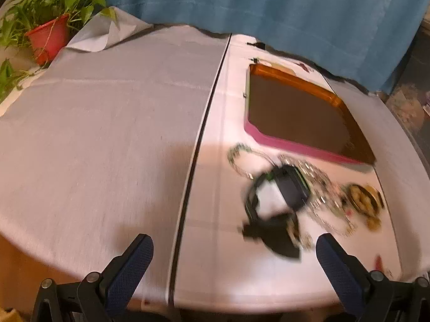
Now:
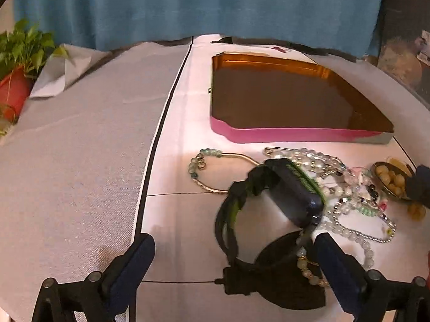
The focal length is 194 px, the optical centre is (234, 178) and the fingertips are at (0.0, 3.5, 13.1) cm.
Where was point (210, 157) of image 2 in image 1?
[243, 151]
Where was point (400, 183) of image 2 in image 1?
[366, 203]
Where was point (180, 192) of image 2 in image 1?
[220, 169]
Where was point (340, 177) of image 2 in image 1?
[324, 186]
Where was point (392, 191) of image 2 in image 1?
[358, 206]
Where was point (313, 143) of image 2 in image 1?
[312, 158]
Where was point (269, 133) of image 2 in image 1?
[285, 144]
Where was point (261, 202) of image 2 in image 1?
[271, 187]
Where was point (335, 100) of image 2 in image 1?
[338, 126]
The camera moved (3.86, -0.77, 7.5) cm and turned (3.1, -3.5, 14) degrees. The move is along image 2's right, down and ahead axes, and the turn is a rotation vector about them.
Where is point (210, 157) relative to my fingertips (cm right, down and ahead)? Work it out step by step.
Match in image 1: (243, 151)
Lens distortion: small
With the camera's turn undone = (243, 151) rotated by (-3.1, 3.5, -14) degrees = (249, 159)
Disparity in x = 249 - 210 = 39 px
Pixels from centre = 249 - 234 = 15 px
Depth = (focal length * move right - pixels from centre * move ahead) / disparity = (194 * 3.86 - 15 * 7.5) / 39 = (748.84 - 112.5) / 39 = 636.34 / 39 = 16.3 cm
Right of the camera = (x - centre x) * depth / focal length = (210 - 234) * 16.3 / 194 = -2.0 cm
Down from the camera = (y - centre y) * depth / focal length = (157 - 178) * 16.3 / 194 = -1.8 cm
From the fingertips = (right, down, depth) - fingertips = (-2.0, -1.8, 16.3) - (0.0, 3.5, 13.1) = (-2.0, -5.3, 3.2) cm
Between the fingers? no
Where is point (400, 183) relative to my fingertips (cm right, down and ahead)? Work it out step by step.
Match in image 1: (366, 203)
Lens distortion: too large to triangulate
Estimated depth ≈ 14.1 cm
Right of the camera ≈ 16.7 cm
Down from the camera ≈ 0.5 cm
From the fingertips = (right, down, depth) - fingertips = (16.7, 0.5, 14.1) - (0.0, 3.5, 13.1) = (16.7, -3.0, 1.0) cm
Between the fingers? no
